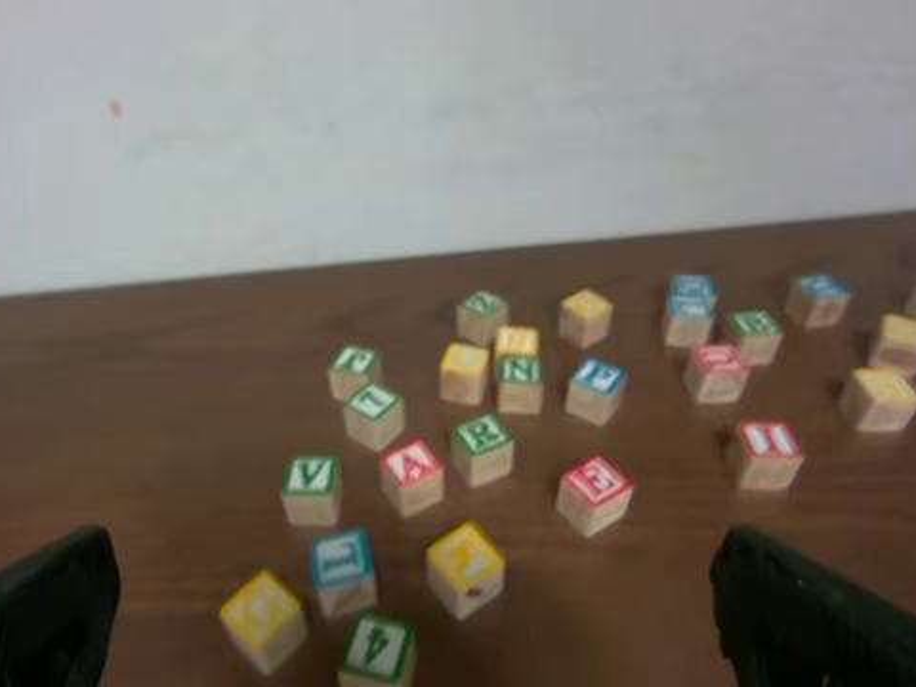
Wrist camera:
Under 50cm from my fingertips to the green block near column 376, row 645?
Yes
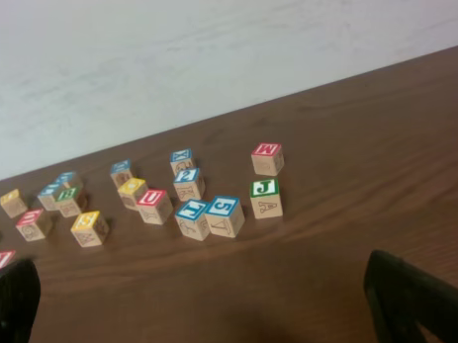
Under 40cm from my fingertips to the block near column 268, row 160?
Yes
